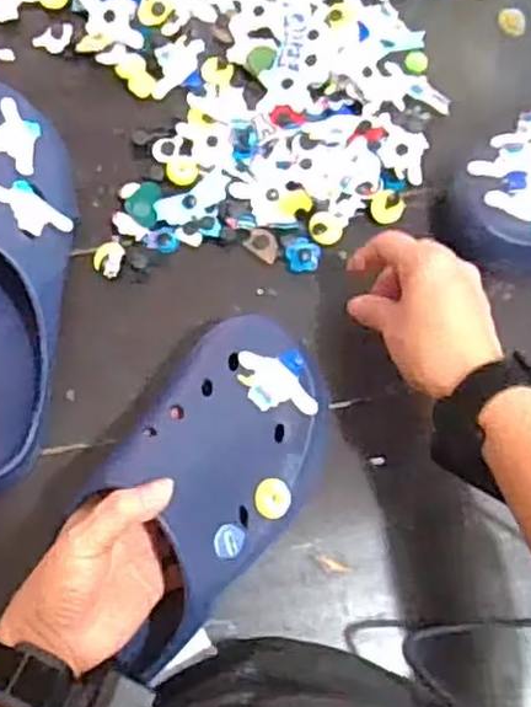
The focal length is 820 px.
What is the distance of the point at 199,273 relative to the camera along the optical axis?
617mm

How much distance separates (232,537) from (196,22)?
0.417 metres

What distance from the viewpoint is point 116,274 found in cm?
60.3

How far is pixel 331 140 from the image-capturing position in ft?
2.092

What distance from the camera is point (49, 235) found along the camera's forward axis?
55.5 cm

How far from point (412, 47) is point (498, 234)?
0.667 ft

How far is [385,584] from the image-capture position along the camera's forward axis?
0.563m

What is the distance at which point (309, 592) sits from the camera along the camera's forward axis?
1.822 feet

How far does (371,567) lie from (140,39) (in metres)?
0.440

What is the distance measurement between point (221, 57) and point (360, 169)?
0.149 metres

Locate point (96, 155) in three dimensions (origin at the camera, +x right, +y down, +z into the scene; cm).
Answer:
(-13.4, -15.5, 63.7)

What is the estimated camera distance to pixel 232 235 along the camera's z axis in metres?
0.619

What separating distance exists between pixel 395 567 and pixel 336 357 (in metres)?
0.156

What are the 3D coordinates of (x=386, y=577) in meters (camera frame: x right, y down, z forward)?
(0.081, 0.153, 0.565)

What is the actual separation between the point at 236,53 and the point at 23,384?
317 mm

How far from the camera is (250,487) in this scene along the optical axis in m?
0.514

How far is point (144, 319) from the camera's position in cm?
61.0

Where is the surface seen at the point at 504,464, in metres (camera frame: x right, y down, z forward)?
(0.122, 0.058, 0.437)
